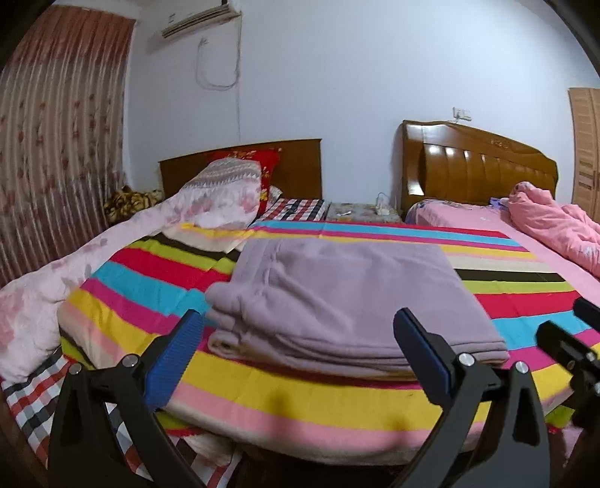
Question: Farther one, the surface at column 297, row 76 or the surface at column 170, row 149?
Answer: The surface at column 170, row 149.

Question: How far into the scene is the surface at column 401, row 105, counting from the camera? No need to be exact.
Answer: 1.3 metres.

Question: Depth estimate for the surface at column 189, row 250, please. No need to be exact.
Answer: 0.5 metres.

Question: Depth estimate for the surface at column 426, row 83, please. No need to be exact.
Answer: 1.2 metres.

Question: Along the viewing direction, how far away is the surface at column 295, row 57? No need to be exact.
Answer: 1.3 metres.

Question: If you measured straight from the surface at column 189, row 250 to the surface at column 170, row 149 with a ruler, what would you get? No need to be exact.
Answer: 1.8 metres.

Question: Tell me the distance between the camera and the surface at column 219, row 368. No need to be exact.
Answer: 0.2 metres.

